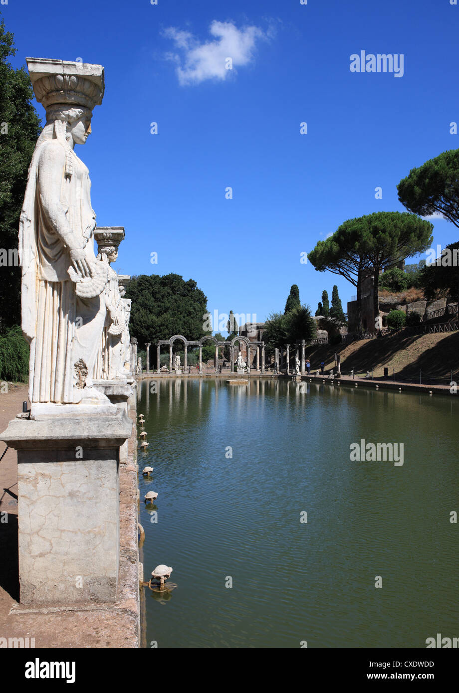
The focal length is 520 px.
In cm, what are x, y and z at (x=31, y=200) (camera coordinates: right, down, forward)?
(-131, -96, 343)

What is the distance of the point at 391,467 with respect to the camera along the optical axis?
9.75 meters

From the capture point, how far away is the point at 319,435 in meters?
13.4

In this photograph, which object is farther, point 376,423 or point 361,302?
point 361,302

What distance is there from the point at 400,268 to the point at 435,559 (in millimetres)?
54214

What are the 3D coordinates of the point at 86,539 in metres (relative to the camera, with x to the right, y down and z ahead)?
(-0.87, 1.18, 3.17)

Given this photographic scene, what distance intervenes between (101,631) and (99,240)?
6.04 m

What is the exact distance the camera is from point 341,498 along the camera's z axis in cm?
790

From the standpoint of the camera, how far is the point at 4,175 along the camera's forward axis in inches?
624

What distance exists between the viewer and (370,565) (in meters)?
5.68

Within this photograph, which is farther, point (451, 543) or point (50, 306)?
point (451, 543)

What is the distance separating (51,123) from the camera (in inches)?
142

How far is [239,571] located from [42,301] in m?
3.72

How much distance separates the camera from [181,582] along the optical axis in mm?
5383

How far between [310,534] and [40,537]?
13.7 feet

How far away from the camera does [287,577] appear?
5438 mm

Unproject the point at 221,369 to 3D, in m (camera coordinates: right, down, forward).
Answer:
(-0.74, 2.21, 49.53)

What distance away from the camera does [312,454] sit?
35.8ft

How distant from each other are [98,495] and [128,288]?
164 feet

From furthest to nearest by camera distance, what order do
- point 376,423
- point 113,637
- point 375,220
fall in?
point 375,220 > point 376,423 > point 113,637

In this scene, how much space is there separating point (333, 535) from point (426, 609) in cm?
178
